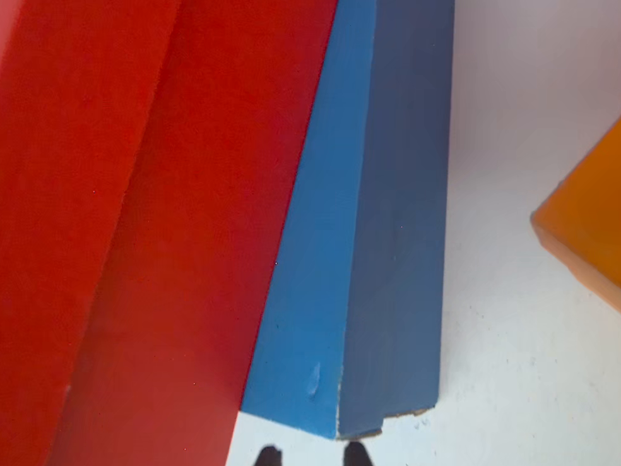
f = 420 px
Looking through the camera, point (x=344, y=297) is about 7 inches away.
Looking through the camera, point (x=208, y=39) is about 6 inches away.
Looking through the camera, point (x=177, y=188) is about 6 inches away.
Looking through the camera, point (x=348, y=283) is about 7 inches away.
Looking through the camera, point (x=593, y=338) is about 9 inches away.
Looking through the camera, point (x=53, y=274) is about 4 inches away.
